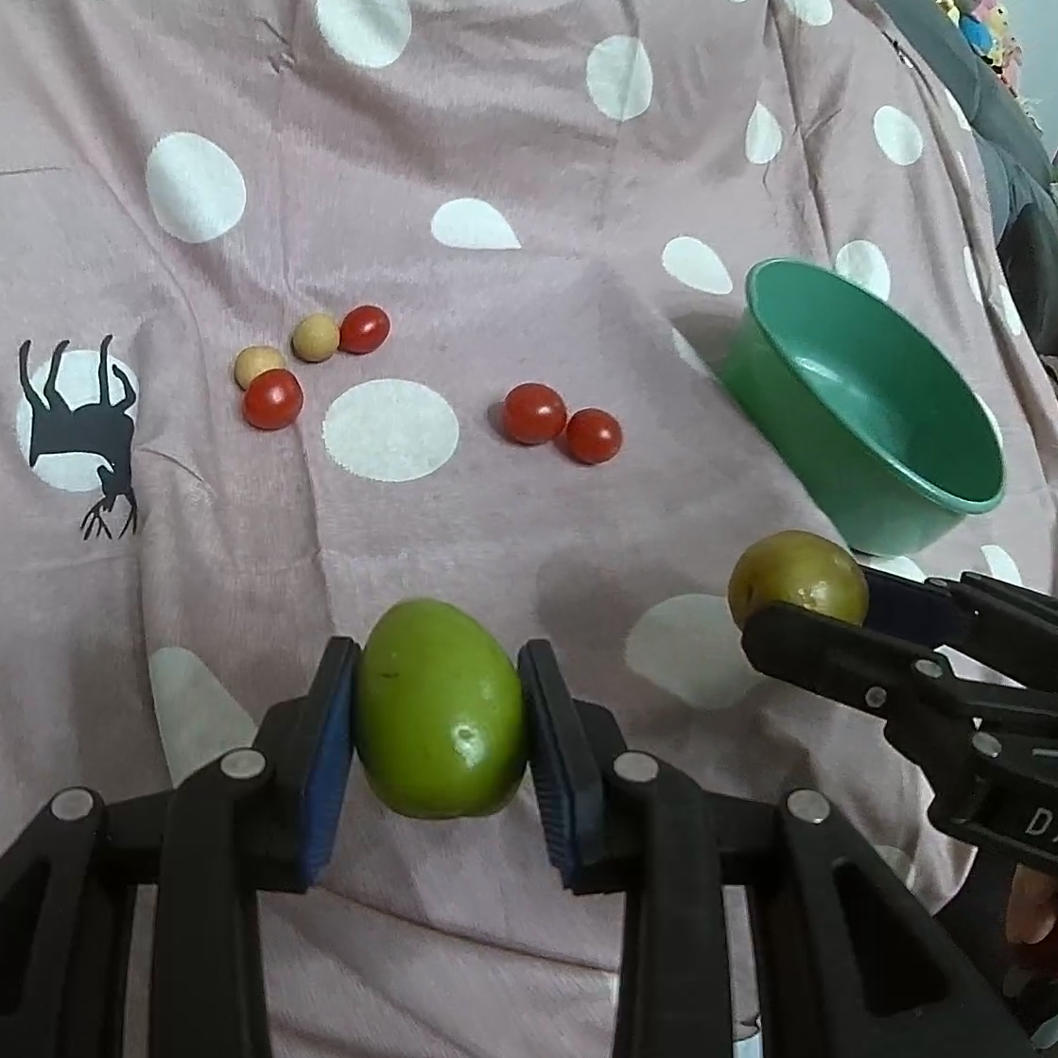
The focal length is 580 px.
**Depth estimate for the green fruit located at x=440, y=711, please.**
0.093 metres

**how wide would u say the green fruit located at x=440, y=711 is**
0.032 metres

